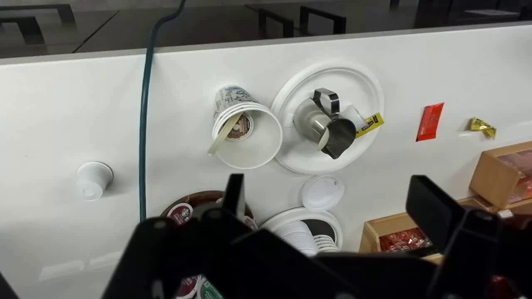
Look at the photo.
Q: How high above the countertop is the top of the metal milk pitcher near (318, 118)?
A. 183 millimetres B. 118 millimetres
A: B. 118 millimetres
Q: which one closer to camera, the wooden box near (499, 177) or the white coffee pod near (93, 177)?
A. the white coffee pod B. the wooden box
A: A. the white coffee pod
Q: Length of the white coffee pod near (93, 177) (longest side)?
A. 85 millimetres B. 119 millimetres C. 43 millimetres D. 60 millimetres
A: D. 60 millimetres
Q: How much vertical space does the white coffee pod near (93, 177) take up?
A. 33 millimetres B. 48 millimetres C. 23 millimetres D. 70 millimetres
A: B. 48 millimetres
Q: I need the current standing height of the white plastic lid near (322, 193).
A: 18 millimetres
